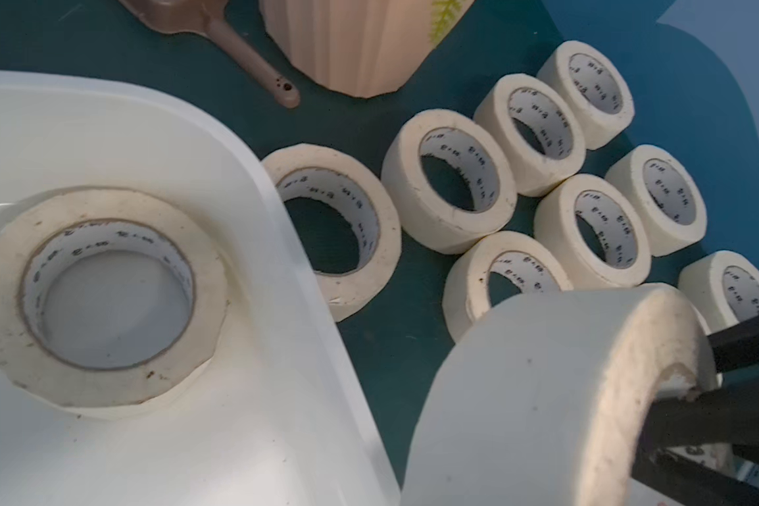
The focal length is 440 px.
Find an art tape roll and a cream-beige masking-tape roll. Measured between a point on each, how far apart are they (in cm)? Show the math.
Art tape roll: at (83, 223), depth: about 22.9 cm
Cream-beige masking-tape roll: at (521, 105), depth: about 43.6 cm
Gap across the image: about 32.4 cm
Depth gap = 43.6 - 22.9 = 20.7 cm
Straight-line distance = sqrt(gap across the image^2 + depth gap^2) = sqrt(32.4^2 + 20.7^2) = 38.4 cm
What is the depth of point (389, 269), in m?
0.303
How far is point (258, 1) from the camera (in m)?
0.373
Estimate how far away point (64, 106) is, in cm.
21.8
